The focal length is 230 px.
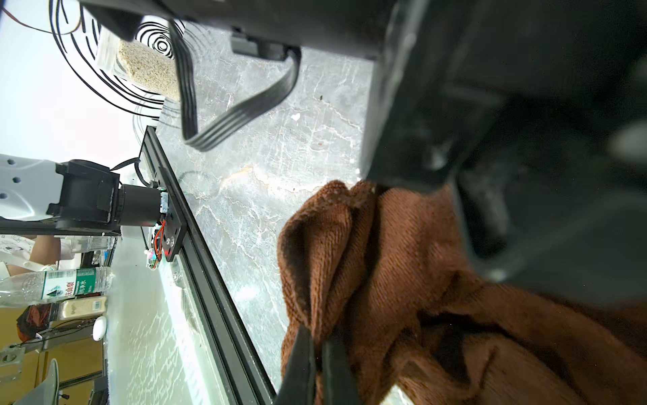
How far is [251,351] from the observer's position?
211mm

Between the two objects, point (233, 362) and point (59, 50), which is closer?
point (233, 362)

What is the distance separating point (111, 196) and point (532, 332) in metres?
0.458

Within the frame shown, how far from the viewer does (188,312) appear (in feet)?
0.969

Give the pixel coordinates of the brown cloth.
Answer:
[403,280]

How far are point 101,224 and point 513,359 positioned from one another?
0.449 meters

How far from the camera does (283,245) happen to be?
0.314 ft

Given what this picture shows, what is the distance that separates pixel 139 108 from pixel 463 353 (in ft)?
2.456

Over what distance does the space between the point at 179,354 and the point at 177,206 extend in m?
0.200

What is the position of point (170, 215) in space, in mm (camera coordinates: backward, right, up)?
(-373, -243, -22)

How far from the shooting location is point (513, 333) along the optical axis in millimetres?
88

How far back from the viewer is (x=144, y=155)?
1.893ft

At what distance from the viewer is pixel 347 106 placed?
0.569 ft

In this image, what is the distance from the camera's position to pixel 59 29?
438 mm

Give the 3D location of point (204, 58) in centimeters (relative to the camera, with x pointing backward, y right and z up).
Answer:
(-38.9, -19.5, 22.8)

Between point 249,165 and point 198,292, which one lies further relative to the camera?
point 198,292

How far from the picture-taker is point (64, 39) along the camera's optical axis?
446mm

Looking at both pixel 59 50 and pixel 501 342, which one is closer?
pixel 501 342
